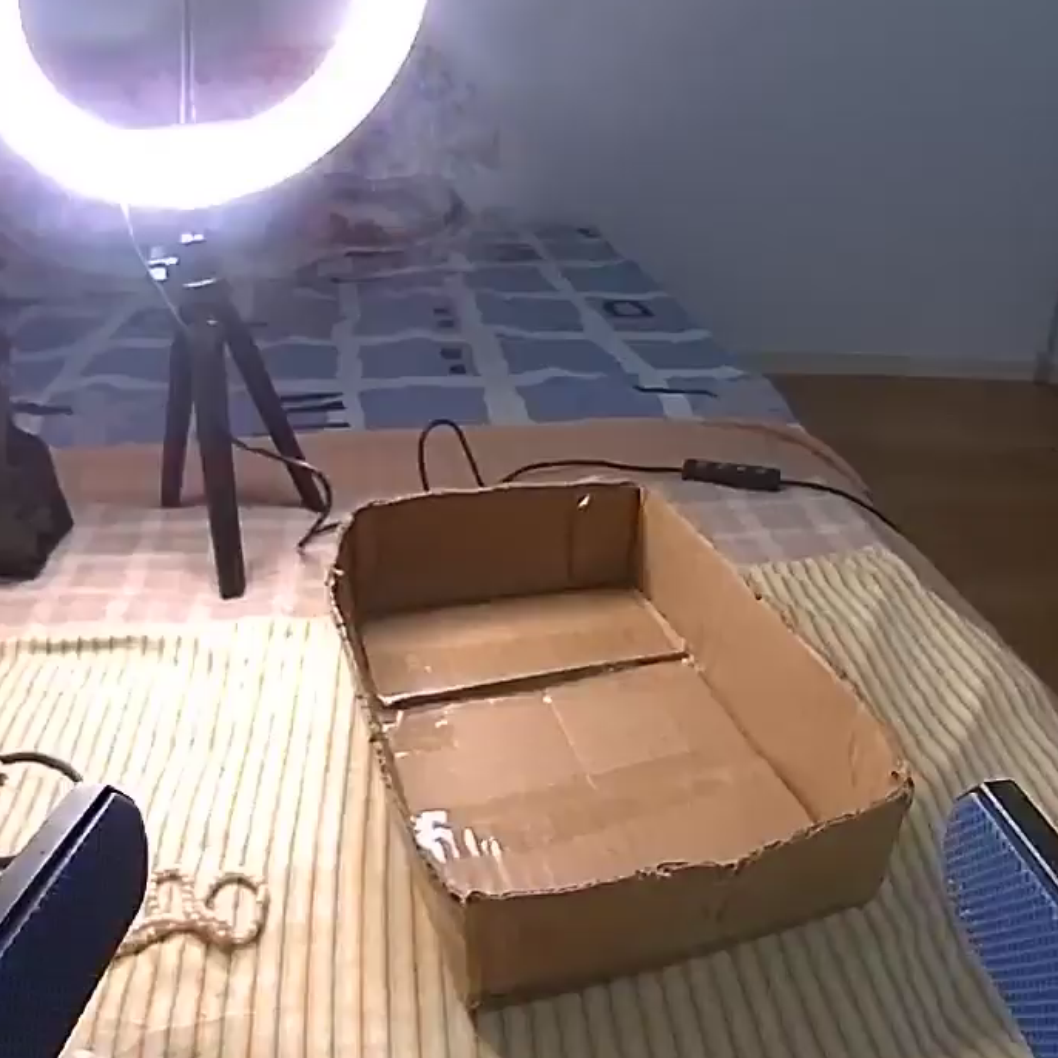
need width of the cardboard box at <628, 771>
Roughly 18.3 centimeters.

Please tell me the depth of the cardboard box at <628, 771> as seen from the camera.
Roughly 38.9 centimeters.

